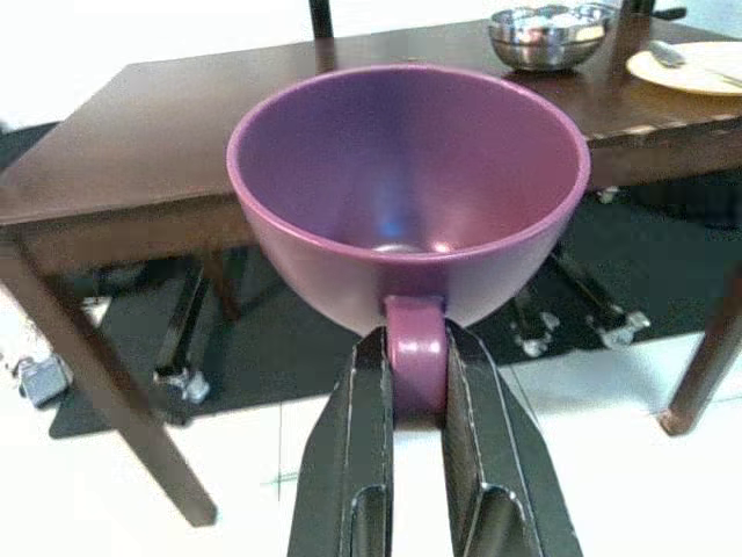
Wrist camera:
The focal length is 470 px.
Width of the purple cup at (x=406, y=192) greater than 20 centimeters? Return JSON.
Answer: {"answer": false}
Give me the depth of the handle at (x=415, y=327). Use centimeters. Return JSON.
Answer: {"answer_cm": 9.5}
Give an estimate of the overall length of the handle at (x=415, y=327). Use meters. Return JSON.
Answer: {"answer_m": 0.024}
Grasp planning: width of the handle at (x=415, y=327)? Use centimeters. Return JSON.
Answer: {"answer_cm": 1.1}
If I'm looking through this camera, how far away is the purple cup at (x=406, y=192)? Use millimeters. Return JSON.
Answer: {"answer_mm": 182}
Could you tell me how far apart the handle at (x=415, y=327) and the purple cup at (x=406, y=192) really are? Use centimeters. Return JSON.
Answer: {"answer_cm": 9.8}
